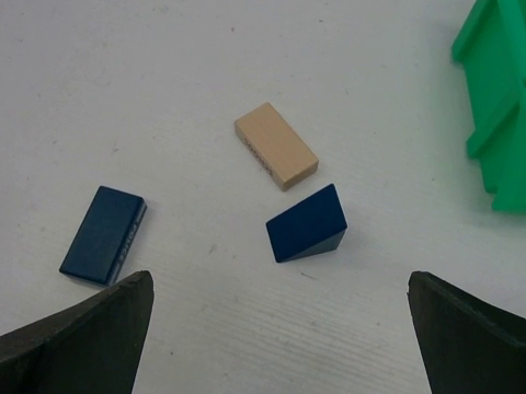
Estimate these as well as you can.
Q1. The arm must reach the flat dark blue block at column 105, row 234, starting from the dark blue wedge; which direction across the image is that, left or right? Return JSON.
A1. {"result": "left"}

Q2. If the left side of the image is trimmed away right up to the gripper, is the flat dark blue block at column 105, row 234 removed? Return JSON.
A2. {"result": "yes"}

